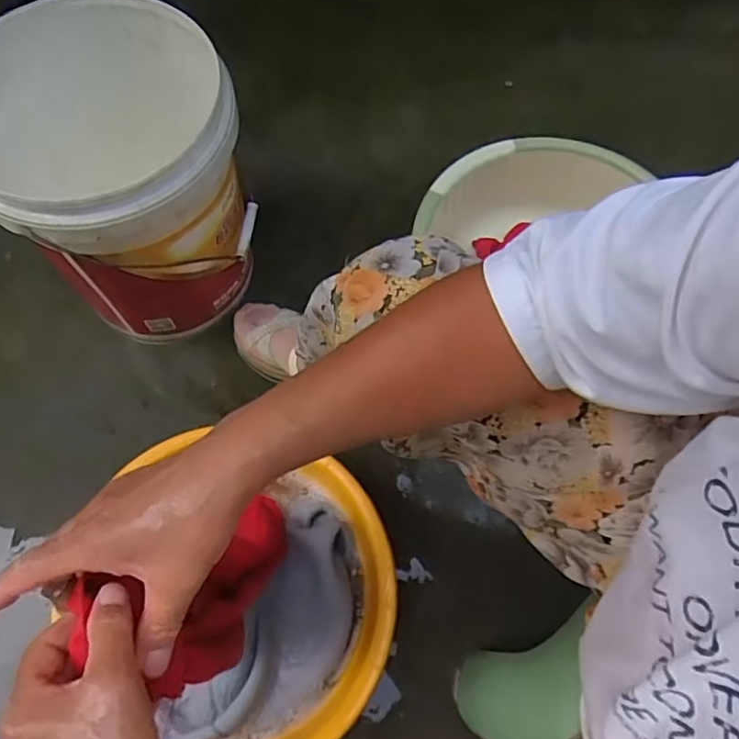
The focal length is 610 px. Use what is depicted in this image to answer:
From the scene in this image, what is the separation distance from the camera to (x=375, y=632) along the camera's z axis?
25.65 inches

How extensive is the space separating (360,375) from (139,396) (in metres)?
0.645

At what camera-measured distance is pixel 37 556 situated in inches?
12.55

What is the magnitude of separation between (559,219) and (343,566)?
511 millimetres

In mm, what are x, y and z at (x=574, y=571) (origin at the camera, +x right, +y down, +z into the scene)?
(165, 163, 506)

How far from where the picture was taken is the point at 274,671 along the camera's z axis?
2.182 ft

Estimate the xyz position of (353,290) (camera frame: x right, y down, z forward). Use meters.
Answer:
(-0.011, -0.054, 0.411)

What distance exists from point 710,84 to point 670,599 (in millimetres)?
1330

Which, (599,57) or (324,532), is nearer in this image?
(324,532)

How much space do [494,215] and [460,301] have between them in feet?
2.296

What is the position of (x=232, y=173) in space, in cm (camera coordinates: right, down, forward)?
(-17.1, -24.5, 74.6)

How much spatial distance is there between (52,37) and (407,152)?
57.2 cm

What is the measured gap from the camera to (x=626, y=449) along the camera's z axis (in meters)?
0.405

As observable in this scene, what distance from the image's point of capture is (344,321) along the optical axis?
42.6 cm

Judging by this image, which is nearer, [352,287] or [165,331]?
[352,287]

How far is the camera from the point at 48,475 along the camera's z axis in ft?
2.738

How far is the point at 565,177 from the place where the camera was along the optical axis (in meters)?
0.908

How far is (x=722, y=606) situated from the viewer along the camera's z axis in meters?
0.254

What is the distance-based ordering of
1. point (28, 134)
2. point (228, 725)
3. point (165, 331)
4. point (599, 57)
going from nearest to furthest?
point (228, 725), point (28, 134), point (165, 331), point (599, 57)

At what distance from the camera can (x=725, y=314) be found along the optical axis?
0.794 ft

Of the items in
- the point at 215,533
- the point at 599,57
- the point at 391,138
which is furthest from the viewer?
the point at 599,57

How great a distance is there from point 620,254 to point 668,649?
0.180 m
